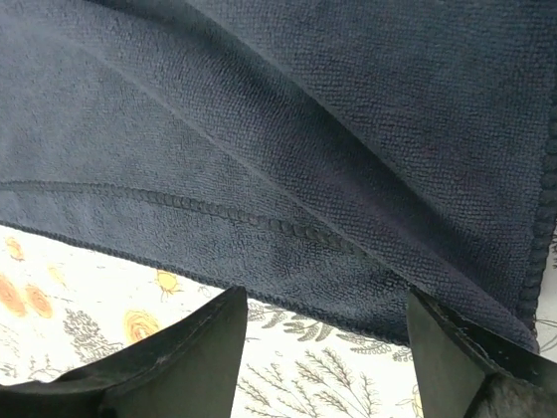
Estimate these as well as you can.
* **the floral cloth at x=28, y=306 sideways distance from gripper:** left: 8 in
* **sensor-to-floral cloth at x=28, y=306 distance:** 12 in
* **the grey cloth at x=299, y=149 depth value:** 6 in
